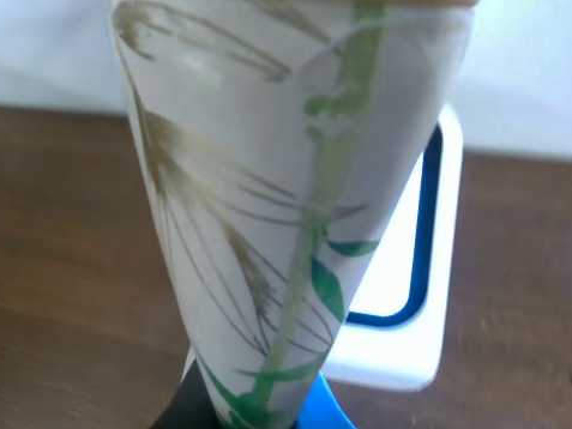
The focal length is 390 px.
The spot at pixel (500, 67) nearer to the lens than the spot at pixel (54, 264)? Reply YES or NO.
YES.
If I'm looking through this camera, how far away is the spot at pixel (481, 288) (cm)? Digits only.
21.3
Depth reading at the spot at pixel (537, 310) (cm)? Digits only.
20.6
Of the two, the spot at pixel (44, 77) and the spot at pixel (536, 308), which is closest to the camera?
spot at pixel (536, 308)
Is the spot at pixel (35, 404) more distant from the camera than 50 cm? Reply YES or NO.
NO.
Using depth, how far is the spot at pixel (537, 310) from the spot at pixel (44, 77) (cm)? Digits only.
33.2
